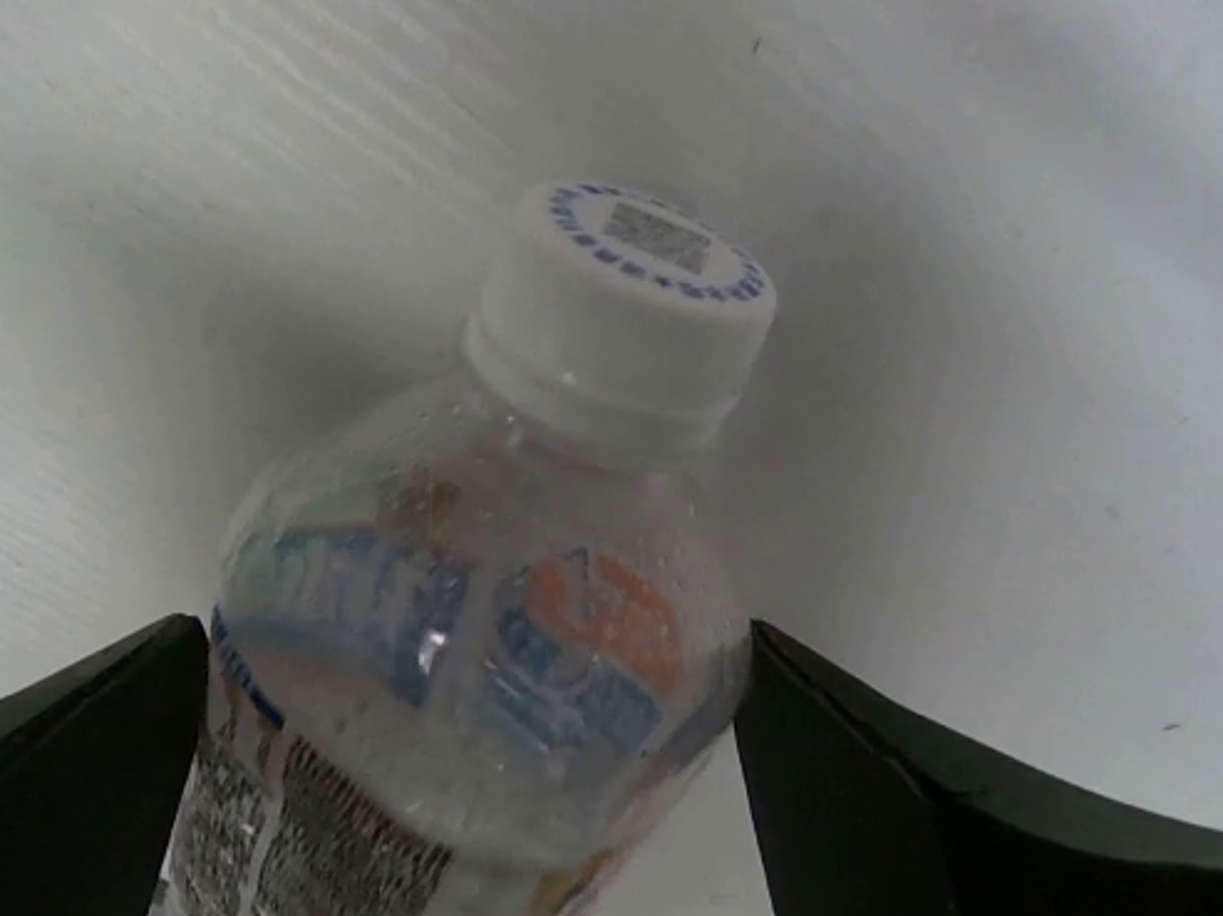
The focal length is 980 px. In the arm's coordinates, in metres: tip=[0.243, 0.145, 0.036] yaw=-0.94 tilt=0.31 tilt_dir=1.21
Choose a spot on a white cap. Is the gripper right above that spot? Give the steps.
White cap: at (621, 318)
Spot straight below the gripper: (468, 639)
Gap right in the picture ≈ 0.019 m
Gap up in the picture ≈ 0.053 m
Picture right, in the arm's axes = (cos(yaw), sin(yaw)) = (cos(-0.94), sin(-0.94)) = (0.590, -0.808)
Picture up, in the arm's axes = (-sin(yaw), cos(yaw)) = (0.808, 0.590)
Move = gap right · picture right + gap up · picture up = 0.019 · (0.590, -0.808) + 0.053 · (0.808, 0.590) = (0.054, 0.016) m
New position = tip + move = (0.243, 0.145) + (0.054, 0.016) = (0.297, 0.161) m
Length of the move = √(0.054² + 0.016²) = 0.056 m
Lined up (within 0.02 m)? 0.056 ≥ 0.02, so no
